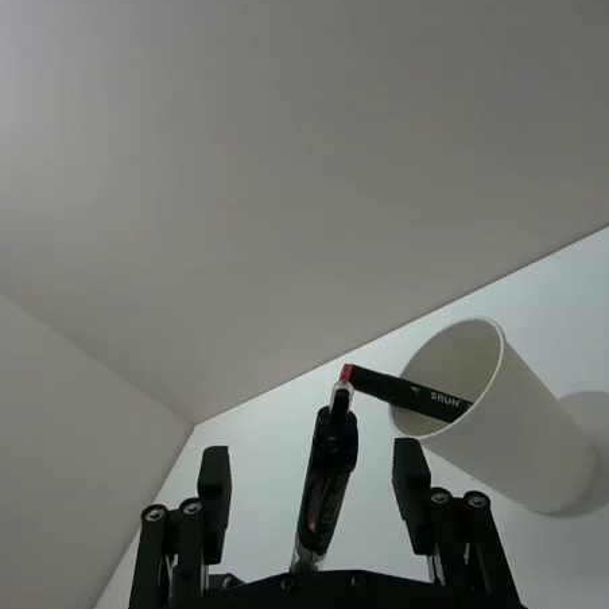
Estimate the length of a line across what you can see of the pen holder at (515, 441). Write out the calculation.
Real size ≈ 13.0 cm
Opposite edges: (423, 346), (554, 511)
Apparent size = √((554 − 423)² + (511 − 346)²) = 211 px
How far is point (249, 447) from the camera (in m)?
0.777
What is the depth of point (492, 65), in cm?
41.2
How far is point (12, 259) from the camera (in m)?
0.832
